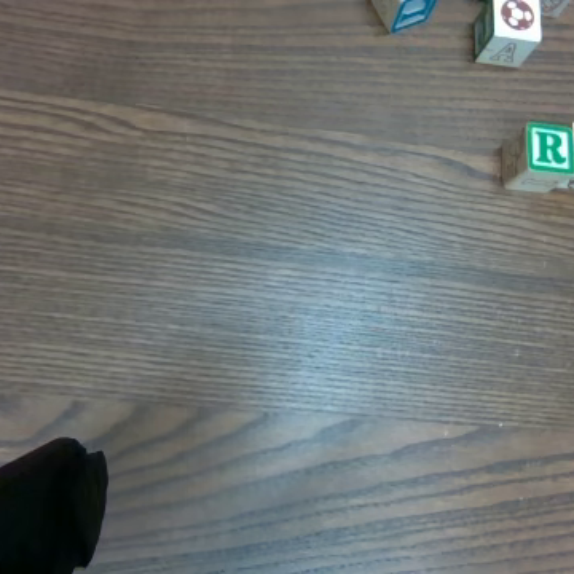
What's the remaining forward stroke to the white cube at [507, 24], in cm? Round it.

27cm

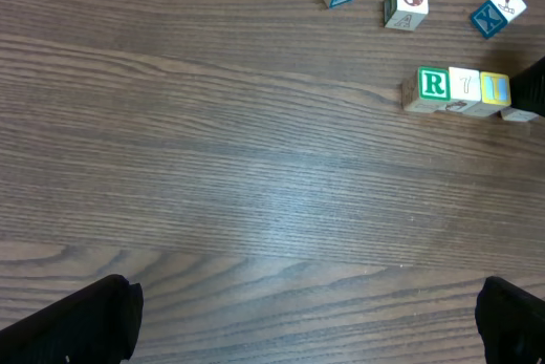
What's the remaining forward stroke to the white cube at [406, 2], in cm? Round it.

27cm

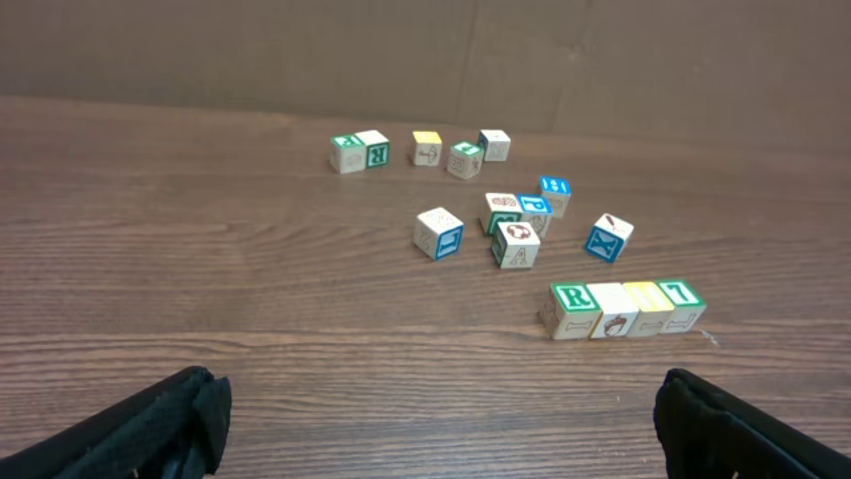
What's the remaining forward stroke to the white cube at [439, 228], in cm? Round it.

26cm

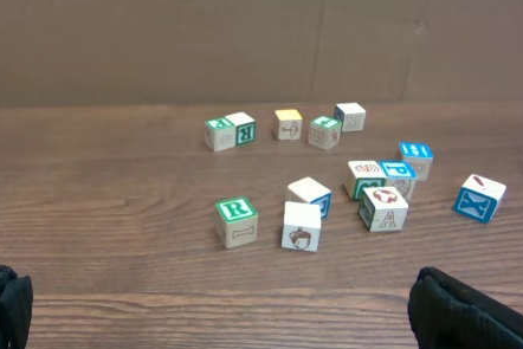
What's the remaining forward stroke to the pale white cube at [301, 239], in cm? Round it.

19cm

